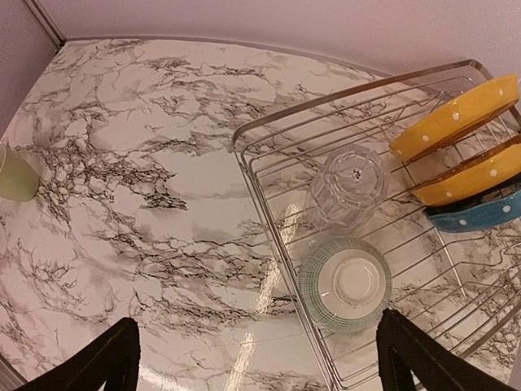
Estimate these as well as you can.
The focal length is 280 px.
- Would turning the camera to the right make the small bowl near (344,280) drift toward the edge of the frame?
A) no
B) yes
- A
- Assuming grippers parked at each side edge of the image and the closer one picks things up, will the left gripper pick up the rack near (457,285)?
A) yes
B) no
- B
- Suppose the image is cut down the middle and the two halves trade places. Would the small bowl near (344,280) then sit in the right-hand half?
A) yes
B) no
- B
